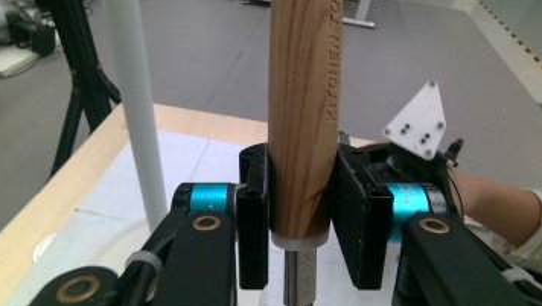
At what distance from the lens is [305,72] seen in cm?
8.2

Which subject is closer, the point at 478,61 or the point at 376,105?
the point at 376,105

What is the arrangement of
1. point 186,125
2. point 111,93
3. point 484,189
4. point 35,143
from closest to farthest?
point 484,189 → point 186,125 → point 111,93 → point 35,143

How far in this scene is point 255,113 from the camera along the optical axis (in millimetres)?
1679

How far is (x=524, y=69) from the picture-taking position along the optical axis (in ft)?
7.969

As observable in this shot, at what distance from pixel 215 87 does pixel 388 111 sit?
965 mm

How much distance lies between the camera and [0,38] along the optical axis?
1.819 metres

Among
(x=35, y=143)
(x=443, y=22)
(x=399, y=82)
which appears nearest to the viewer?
(x=35, y=143)

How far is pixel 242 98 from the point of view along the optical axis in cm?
176.8

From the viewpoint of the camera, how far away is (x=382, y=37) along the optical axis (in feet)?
8.507

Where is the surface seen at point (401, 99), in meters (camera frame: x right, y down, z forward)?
(0.758, -0.310, 1.926)

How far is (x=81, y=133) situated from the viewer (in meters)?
1.515

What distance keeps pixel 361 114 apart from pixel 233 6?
1.619m

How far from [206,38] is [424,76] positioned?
4.839 feet

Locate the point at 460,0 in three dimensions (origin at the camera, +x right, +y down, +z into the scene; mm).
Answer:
(2073, -1665, 3612)

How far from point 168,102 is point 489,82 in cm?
206.7

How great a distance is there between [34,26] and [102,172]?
184.1 centimetres

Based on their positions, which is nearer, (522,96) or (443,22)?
(522,96)

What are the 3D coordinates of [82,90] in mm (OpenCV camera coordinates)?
(-718, -238, 1255)

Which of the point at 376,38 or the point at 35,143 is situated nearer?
the point at 35,143

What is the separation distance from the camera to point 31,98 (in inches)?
65.27

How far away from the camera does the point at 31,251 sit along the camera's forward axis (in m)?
0.400

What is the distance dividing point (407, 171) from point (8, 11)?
7.528 feet
